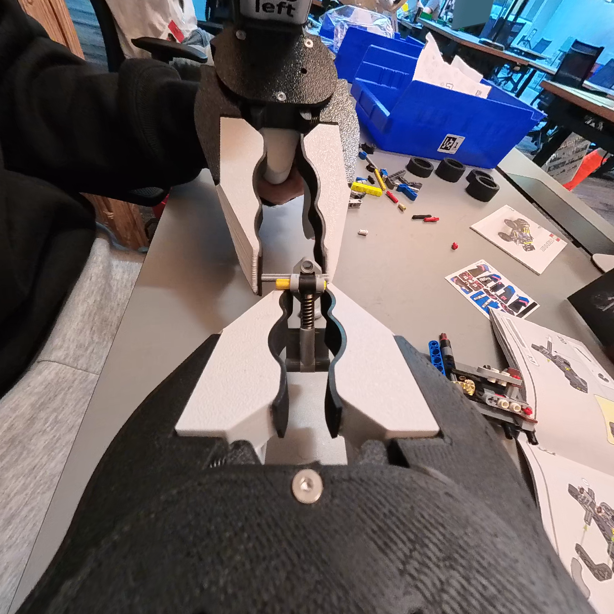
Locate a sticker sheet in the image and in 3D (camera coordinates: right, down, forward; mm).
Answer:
[491,292], at (205, -16, 286)

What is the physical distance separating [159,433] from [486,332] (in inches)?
10.94

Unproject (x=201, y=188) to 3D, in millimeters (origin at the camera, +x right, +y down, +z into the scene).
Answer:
(-116, -131, 284)

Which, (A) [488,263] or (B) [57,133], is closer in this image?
(B) [57,133]

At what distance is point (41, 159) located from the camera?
0.756 feet

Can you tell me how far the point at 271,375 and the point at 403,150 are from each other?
0.53m

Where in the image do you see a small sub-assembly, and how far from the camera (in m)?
(307,315), 0.129 m

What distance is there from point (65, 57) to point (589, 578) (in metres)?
0.54

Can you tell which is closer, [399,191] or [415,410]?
[415,410]

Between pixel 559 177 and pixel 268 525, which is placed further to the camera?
pixel 559 177

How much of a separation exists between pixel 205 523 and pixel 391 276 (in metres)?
0.25

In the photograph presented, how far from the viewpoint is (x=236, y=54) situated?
0.15m

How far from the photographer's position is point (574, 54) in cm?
291.0

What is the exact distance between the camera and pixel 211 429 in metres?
0.06

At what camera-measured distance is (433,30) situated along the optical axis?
2.80 meters

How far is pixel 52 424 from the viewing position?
0.18 m

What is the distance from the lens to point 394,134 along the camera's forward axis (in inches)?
17.43

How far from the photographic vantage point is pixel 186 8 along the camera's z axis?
0.86 metres

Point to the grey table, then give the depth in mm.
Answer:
[398, 265], 278 mm

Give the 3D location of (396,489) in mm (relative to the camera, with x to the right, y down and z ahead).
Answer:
(17, 35, 49)
